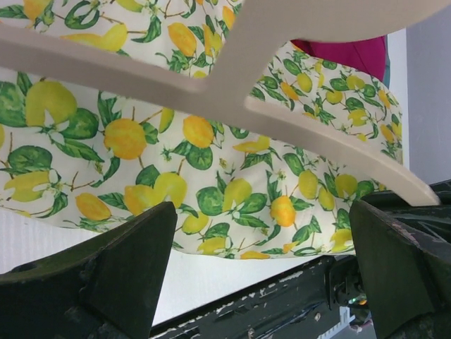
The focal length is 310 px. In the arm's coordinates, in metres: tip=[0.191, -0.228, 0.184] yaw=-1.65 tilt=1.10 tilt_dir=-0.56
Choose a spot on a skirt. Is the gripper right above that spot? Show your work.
Skirt: pixel (139, 141)
Spot straight below the gripper: (190, 201)
Error right in the image ≈ -0.033 m
Error up in the image ≈ 0.038 m
Image right, in the arm's axes = (cos(yaw), sin(yaw)) = (cos(-1.65), sin(-1.65)) = (-0.079, -0.997)
Image up, in the arm's axes = (-sin(yaw), cos(yaw)) = (0.997, -0.079)
Move = error right · image right + error up · image up = -0.033 · (-0.079, -0.997) + 0.038 · (0.997, -0.079) = (0.040, 0.030) m
Goal = tip + move = (0.191, -0.228) + (0.040, 0.030) = (0.231, -0.198) m
Length of the move = √(0.040² + 0.030²) = 0.050 m
Lined up (within 0.02 m)? 0.050 ≥ 0.02, so no
